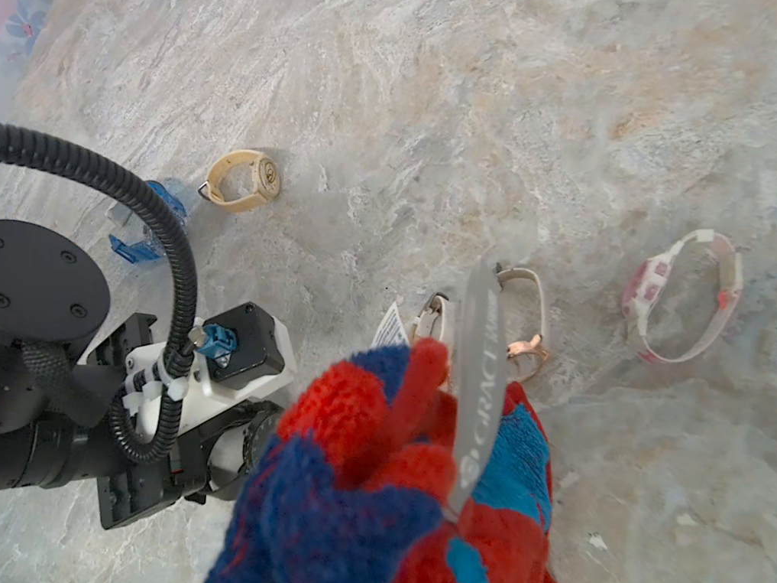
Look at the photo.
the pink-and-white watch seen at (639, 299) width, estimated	68 mm
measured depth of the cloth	74 mm
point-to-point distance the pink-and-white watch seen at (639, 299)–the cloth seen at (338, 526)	254 mm
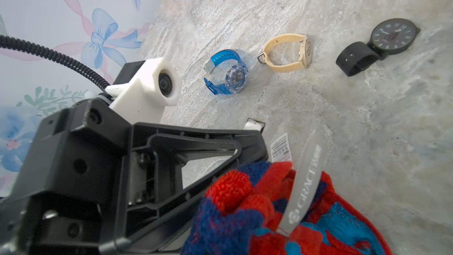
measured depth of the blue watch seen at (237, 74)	283 mm
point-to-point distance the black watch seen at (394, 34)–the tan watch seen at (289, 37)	119 mm
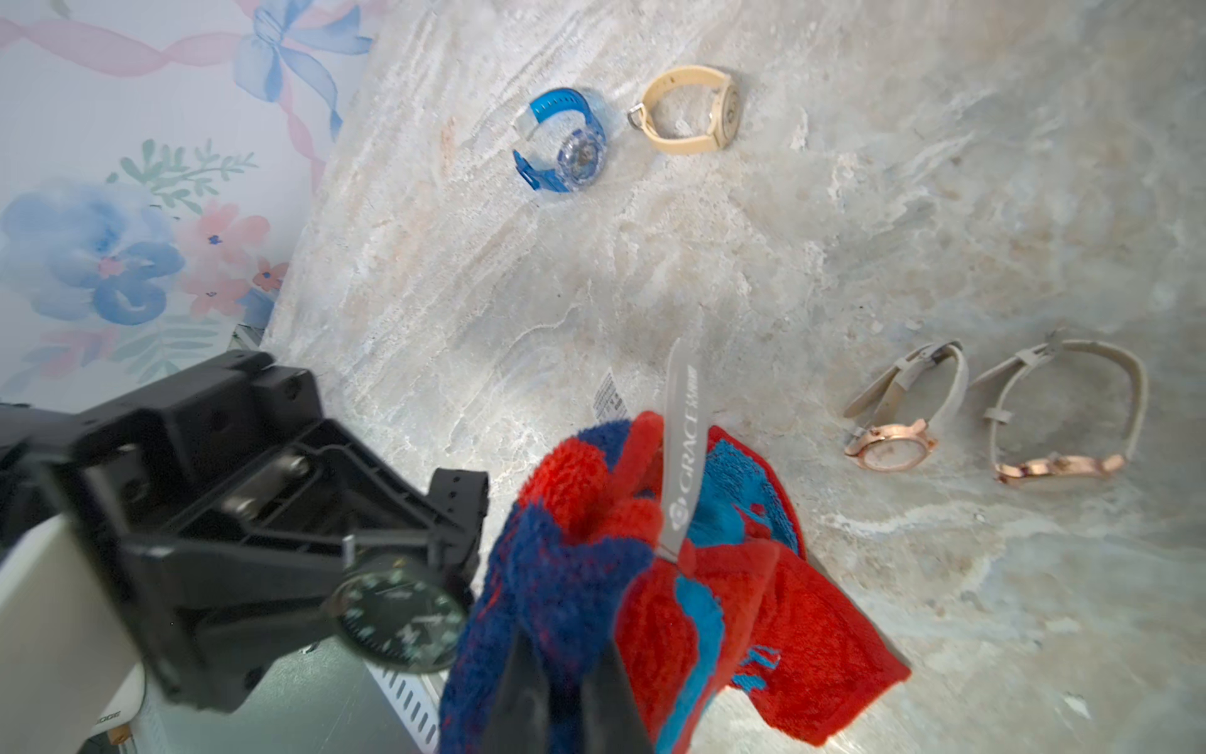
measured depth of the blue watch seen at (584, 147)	308 mm
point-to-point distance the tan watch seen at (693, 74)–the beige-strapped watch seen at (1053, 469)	281 mm
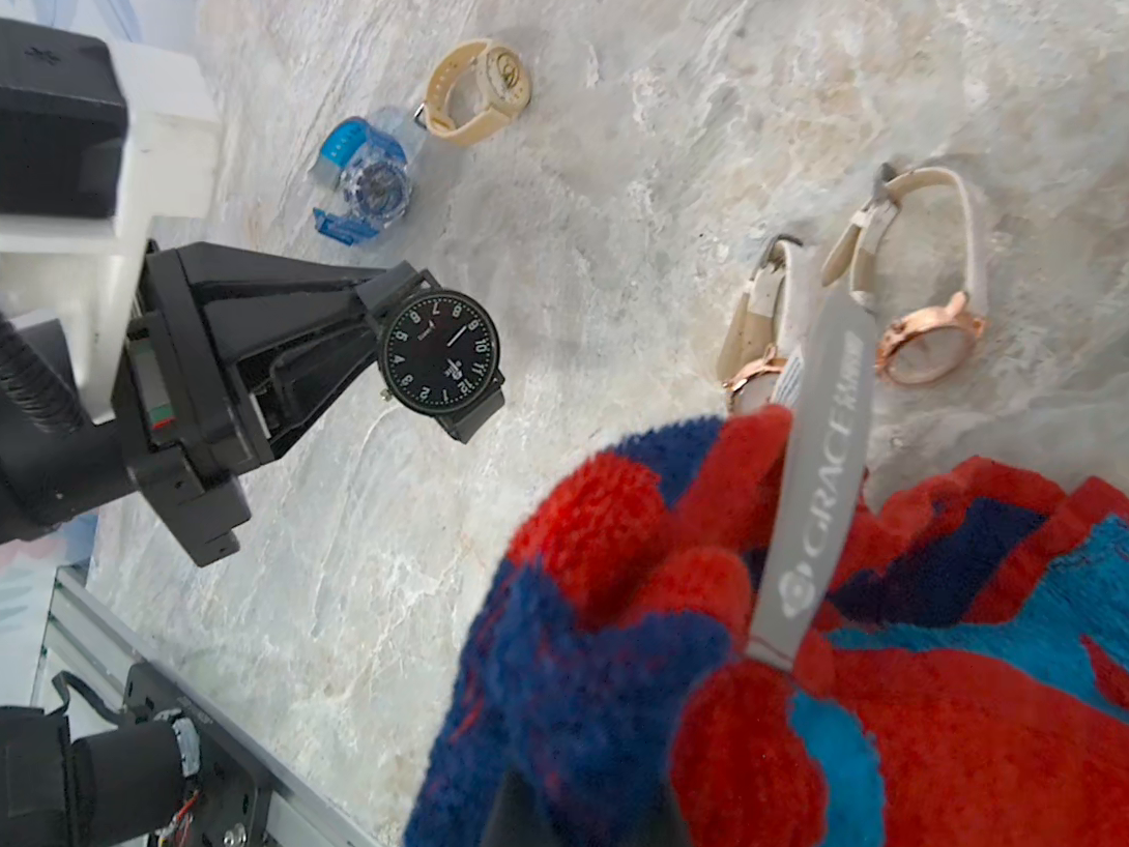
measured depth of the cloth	131 mm
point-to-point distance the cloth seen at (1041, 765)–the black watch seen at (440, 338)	188 mm
